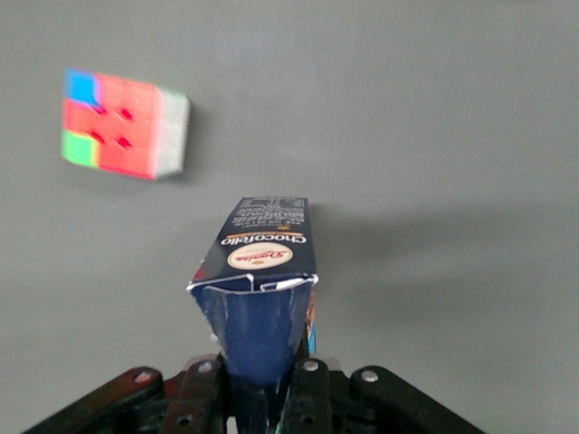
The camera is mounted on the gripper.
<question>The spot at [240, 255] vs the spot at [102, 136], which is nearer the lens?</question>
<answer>the spot at [240, 255]</answer>
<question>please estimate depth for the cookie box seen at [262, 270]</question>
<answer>around 0.107 m</answer>
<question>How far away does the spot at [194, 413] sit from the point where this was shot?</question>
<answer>around 0.087 m</answer>
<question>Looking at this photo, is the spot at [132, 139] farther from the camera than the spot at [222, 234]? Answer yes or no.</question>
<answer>yes</answer>
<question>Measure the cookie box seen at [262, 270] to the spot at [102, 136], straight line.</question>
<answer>around 0.179 m</answer>
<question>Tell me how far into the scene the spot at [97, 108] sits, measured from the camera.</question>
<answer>around 0.222 m</answer>
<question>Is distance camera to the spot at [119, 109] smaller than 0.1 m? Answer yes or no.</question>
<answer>no</answer>
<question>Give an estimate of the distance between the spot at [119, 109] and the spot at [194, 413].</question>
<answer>around 0.201 m</answer>
